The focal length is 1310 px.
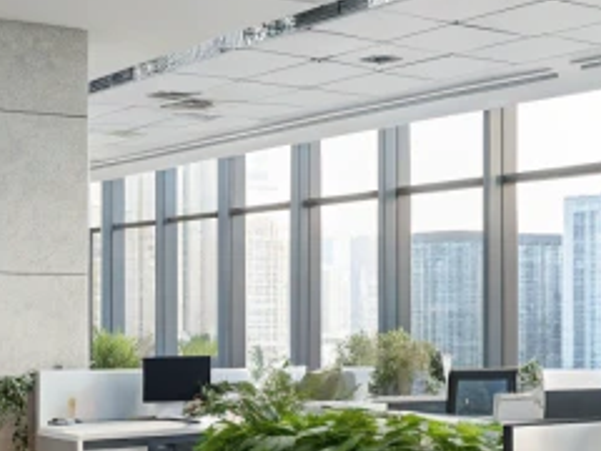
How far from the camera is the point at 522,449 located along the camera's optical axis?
4.97m

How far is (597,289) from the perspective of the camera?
11226mm

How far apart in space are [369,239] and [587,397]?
25.1 ft

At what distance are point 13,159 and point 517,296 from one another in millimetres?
5129

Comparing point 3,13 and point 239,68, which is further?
point 239,68

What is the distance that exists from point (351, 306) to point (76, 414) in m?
5.72

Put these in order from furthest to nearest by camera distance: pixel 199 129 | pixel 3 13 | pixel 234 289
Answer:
pixel 234 289 > pixel 199 129 > pixel 3 13

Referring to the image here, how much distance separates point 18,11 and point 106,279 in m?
11.4

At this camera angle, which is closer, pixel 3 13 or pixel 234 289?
pixel 3 13

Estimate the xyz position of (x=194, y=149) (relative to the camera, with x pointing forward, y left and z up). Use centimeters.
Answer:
(1496, 123, 87)

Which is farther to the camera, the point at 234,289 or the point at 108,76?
the point at 234,289

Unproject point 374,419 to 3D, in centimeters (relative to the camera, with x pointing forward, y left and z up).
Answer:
(555, -31, -83)

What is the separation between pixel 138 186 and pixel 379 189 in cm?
581

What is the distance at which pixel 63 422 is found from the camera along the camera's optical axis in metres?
8.89

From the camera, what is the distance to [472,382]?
876cm

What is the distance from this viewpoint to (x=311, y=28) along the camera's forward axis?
889cm

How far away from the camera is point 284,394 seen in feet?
21.4

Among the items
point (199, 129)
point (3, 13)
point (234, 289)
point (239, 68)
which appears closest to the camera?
point (3, 13)

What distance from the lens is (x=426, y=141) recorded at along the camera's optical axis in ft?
43.8

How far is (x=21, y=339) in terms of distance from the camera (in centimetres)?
895

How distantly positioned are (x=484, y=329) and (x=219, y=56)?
4.03 m

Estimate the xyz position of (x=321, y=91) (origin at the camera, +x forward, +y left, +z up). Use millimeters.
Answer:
(11234, -176, 1143)

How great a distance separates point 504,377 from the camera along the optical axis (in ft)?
29.3
